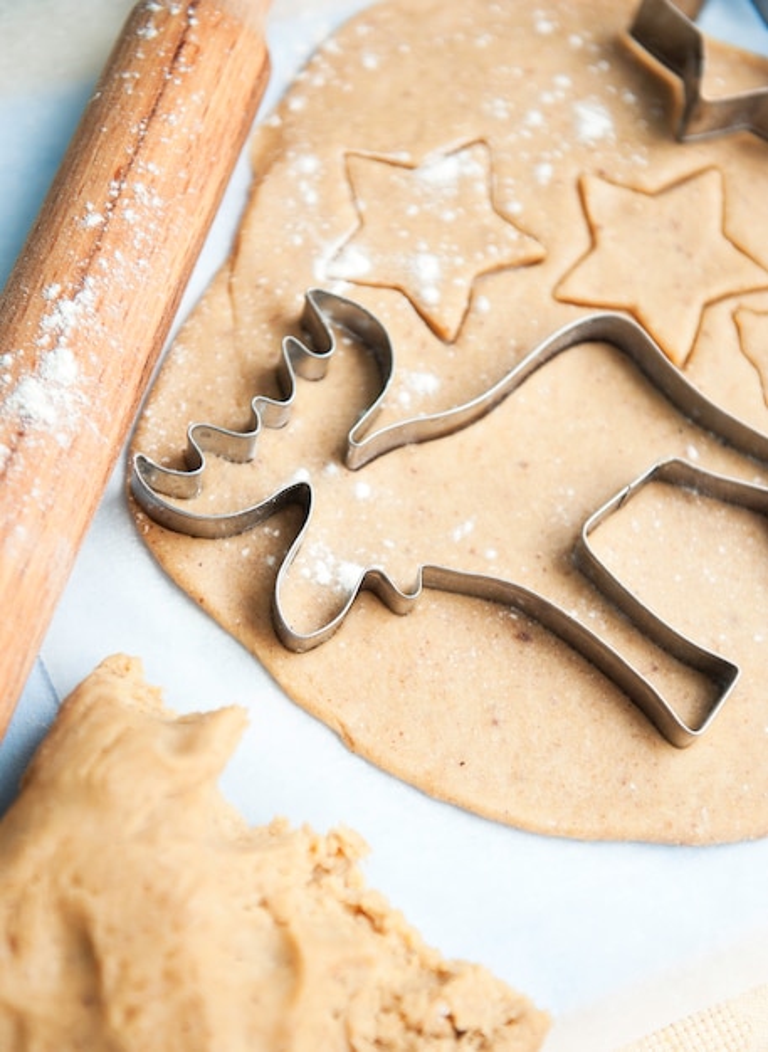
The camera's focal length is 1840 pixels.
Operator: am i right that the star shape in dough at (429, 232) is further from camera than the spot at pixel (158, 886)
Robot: yes
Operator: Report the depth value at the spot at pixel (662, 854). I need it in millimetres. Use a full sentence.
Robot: The z-distance from the camera to the spot at pixel (662, 854) is 457 mm.
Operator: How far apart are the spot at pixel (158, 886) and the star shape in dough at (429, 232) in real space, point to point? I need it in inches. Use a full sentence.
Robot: The real-world distance between the spot at pixel (158, 886) and the star shape in dough at (429, 232) is approximately 7.9 in.
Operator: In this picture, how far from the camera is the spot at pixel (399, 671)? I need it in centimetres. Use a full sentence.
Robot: In this image, the depth of the spot at pixel (399, 671) is roughly 45.8 cm.
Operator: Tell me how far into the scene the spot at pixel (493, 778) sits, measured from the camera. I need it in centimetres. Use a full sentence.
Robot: In camera coordinates, the spot at pixel (493, 778) has a depth of 45.2 cm.
